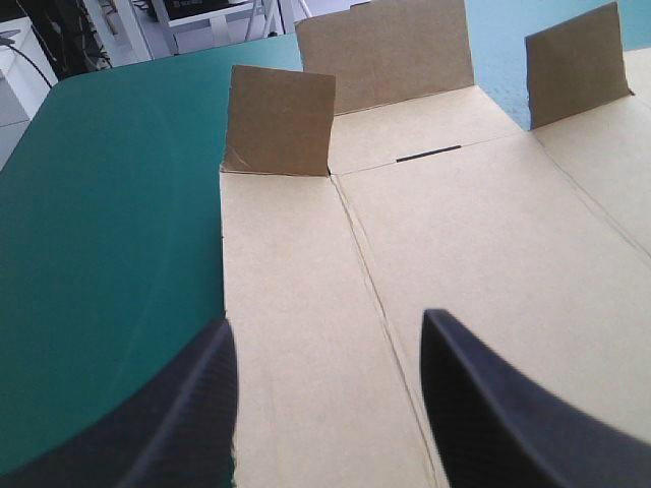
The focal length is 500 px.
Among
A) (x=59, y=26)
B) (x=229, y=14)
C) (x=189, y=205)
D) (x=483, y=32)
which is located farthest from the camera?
(x=229, y=14)

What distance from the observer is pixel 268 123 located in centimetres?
41.6

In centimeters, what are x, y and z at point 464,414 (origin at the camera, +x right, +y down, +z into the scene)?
(2.5, 3.5, 9.0)

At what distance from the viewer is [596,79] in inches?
17.94

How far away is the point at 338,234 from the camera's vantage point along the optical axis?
1.283 feet

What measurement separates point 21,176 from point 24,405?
0.296 meters

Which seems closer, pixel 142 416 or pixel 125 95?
pixel 142 416

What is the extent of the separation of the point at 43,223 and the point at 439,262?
1.169 ft

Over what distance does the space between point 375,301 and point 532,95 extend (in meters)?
0.248

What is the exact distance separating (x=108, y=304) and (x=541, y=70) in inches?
15.82

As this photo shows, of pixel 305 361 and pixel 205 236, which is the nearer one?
pixel 305 361

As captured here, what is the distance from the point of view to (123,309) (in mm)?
370

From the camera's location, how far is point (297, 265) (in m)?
0.357

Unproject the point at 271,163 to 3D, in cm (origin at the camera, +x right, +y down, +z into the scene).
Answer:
(-4.4, -4.8, 43.2)

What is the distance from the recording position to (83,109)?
2.078ft

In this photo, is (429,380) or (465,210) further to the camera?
(465,210)

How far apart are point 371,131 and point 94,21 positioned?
1.962m

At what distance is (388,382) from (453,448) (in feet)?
0.654

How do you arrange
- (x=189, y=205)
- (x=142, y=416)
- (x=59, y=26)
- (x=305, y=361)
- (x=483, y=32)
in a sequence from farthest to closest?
(x=59, y=26), (x=483, y=32), (x=189, y=205), (x=305, y=361), (x=142, y=416)

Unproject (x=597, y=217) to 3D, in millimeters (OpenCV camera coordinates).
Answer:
(200, -1, 367)

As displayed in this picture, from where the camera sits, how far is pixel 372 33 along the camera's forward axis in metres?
0.498

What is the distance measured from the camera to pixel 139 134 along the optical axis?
22.22 inches

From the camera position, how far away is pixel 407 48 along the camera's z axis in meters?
0.508
